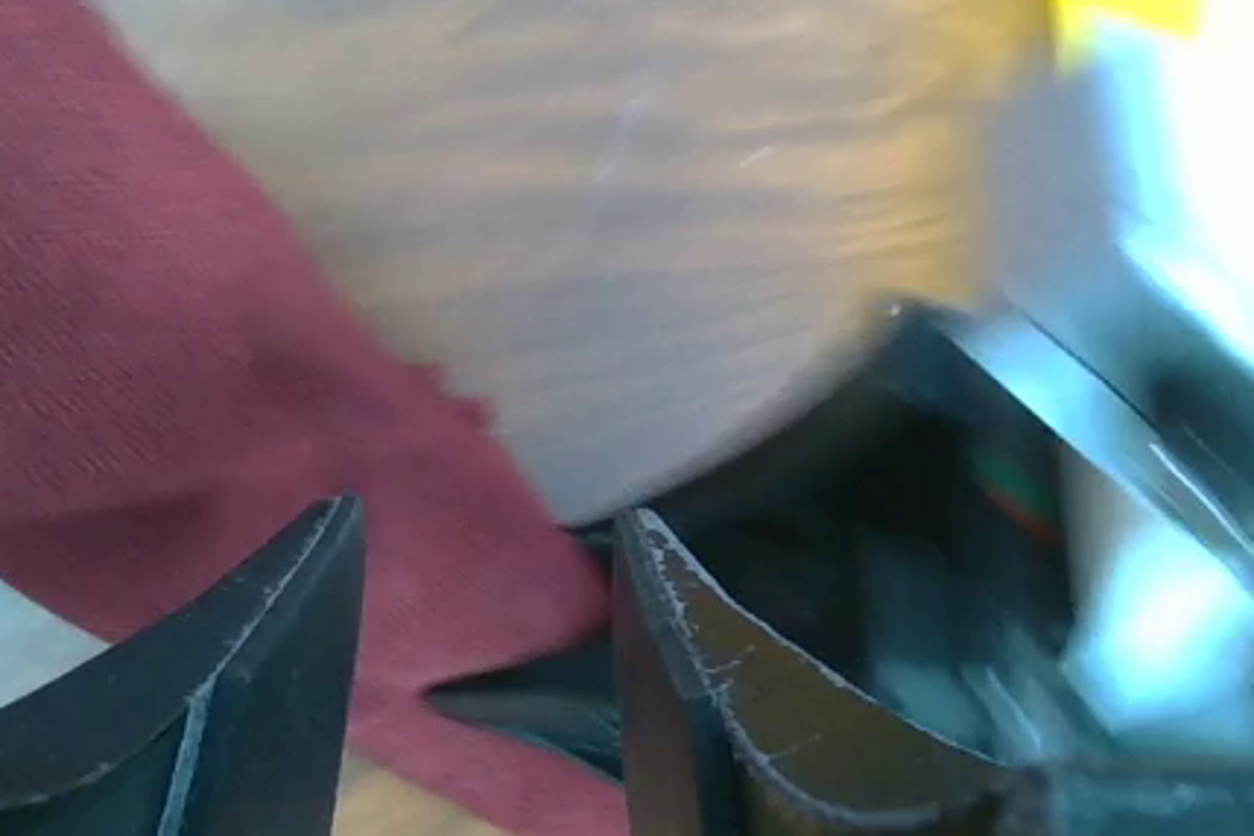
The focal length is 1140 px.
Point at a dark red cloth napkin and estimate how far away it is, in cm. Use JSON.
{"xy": [103, 369], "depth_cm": 17.2}
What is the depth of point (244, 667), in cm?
9.0
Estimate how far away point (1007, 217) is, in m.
0.129
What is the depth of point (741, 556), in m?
0.191
